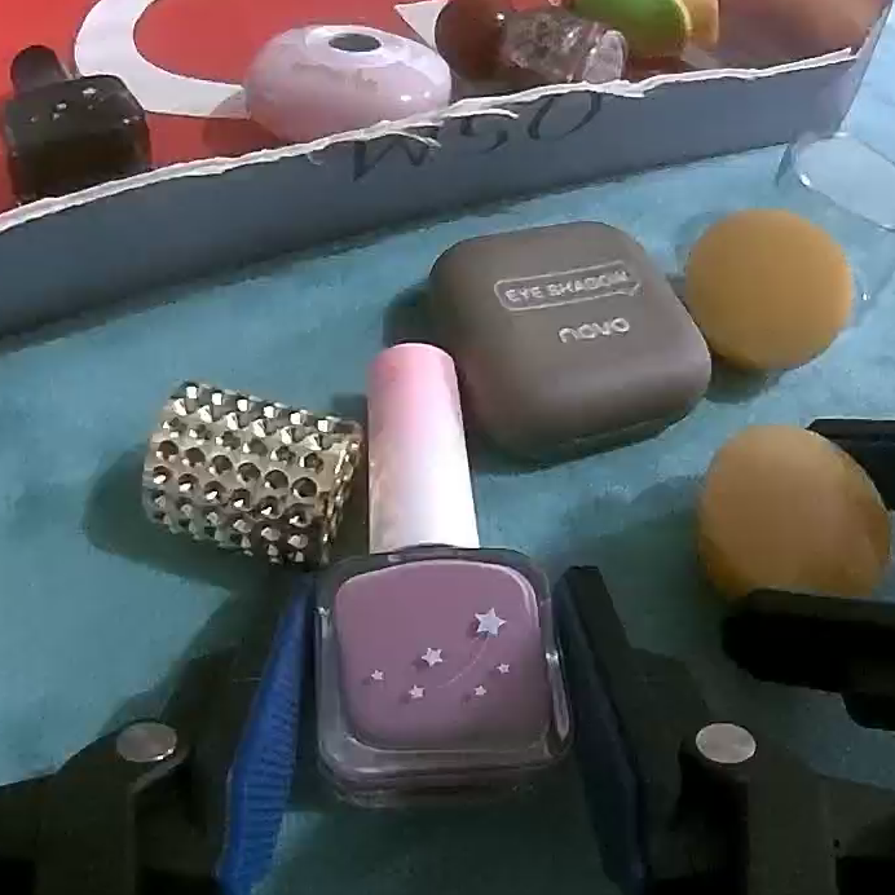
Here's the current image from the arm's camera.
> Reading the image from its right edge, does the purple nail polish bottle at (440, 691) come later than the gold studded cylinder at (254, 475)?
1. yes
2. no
2. no
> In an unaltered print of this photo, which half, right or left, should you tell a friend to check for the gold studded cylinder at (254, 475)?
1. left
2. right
1. left
